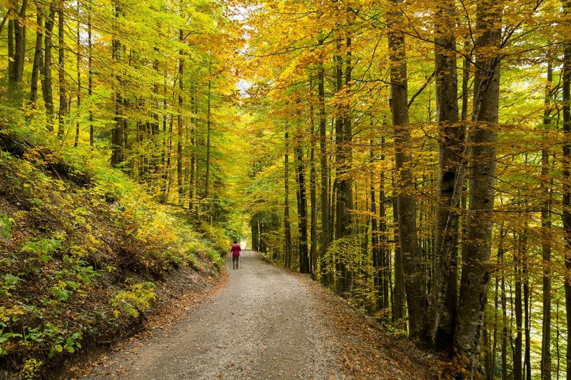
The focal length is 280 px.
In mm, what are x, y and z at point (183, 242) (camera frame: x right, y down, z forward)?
(-4191, 2162, 11633)

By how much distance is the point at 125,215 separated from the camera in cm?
790

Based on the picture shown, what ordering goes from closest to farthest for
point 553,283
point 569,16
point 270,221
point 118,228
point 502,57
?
point 569,16 < point 502,57 < point 118,228 < point 553,283 < point 270,221

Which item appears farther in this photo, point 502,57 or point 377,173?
point 377,173

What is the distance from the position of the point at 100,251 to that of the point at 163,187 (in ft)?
23.9

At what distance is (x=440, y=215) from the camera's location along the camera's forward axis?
243 inches

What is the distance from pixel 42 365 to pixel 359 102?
834 centimetres

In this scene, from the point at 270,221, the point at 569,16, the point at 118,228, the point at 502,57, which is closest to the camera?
the point at 569,16

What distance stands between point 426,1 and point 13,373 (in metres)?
7.16

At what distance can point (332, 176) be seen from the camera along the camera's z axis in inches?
595

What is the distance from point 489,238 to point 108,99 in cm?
1061

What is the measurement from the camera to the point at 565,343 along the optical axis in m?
16.2

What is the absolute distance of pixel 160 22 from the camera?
11484 mm

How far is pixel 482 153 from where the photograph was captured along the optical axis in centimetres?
525

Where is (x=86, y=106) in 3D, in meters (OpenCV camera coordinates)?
(-5.28, -2.22, 7.48)

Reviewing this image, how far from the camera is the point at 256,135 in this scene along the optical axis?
2312cm

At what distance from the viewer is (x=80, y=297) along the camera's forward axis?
189 inches

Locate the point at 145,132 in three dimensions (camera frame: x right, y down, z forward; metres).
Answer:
(-7.89, -3.25, 15.97)

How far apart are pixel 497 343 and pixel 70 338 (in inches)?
896

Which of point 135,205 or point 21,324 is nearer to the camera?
point 21,324

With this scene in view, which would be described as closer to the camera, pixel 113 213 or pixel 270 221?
pixel 113 213

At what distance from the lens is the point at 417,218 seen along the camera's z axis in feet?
50.0

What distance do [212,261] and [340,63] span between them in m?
10.4
